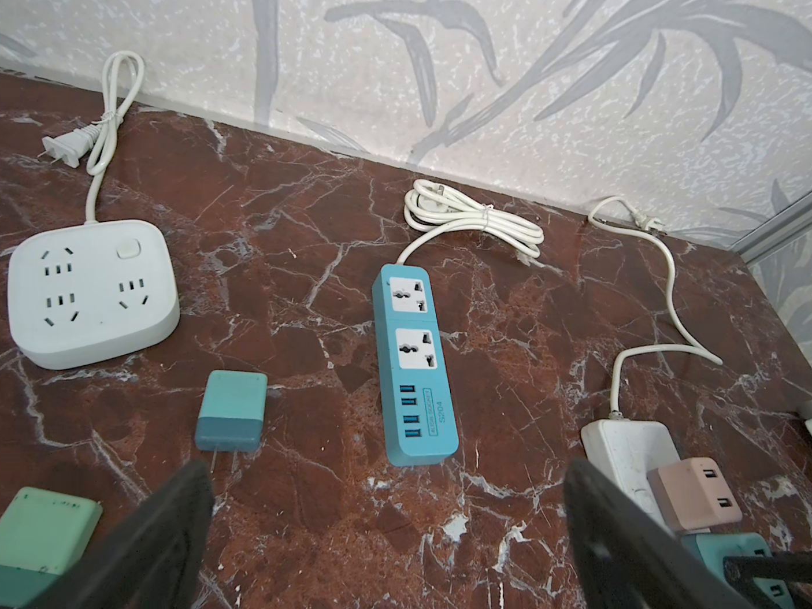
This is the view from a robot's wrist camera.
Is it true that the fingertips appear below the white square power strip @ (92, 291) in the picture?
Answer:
yes
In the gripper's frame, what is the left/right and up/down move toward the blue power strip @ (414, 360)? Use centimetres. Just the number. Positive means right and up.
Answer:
(2.5, -12.7)
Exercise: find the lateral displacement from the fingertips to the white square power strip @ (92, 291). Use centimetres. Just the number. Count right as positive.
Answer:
-20.8
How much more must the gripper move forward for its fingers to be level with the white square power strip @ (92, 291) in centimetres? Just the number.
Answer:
18.0
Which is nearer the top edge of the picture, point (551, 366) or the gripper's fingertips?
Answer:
point (551, 366)
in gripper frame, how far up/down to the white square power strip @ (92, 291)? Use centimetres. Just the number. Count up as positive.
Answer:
-5.4
